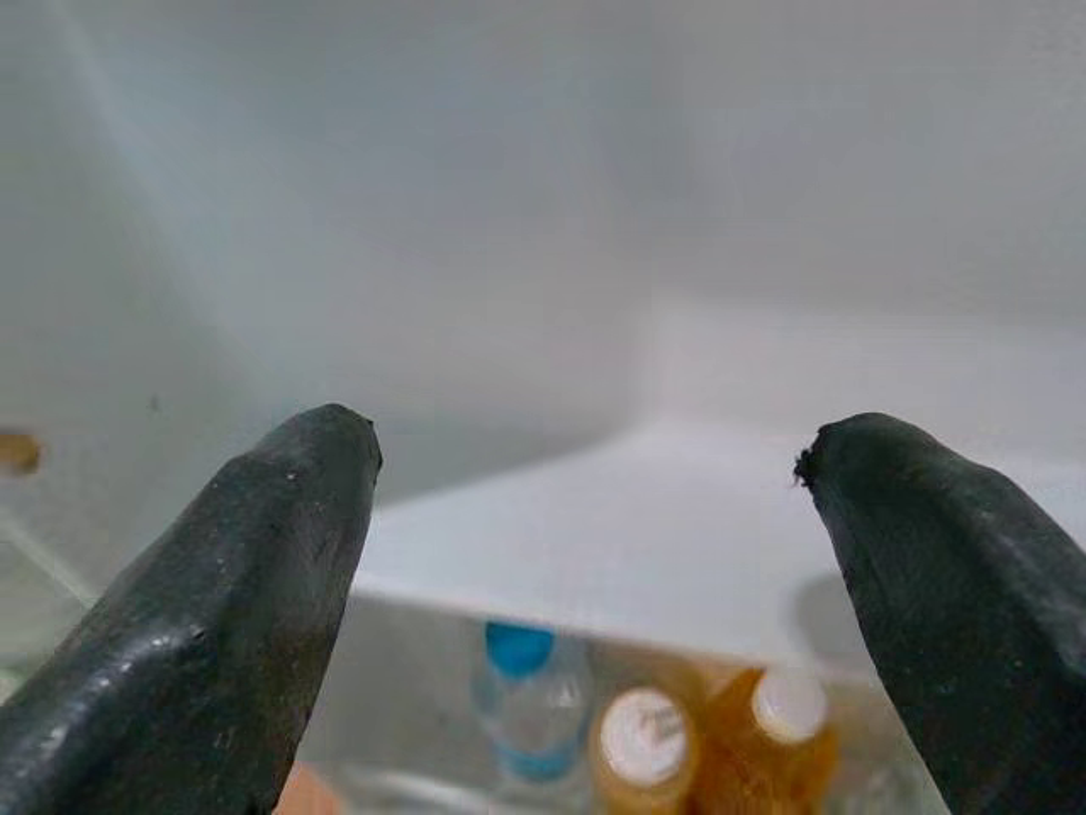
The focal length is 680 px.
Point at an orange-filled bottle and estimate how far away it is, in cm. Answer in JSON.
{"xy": [767, 737], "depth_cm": 30.6}
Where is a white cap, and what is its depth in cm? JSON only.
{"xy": [642, 730], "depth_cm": 32.0}
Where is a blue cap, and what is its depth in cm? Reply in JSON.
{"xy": [518, 649], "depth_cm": 29.9}
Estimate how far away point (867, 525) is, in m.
0.09
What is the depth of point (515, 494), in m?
0.23
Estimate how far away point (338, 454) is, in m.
0.08
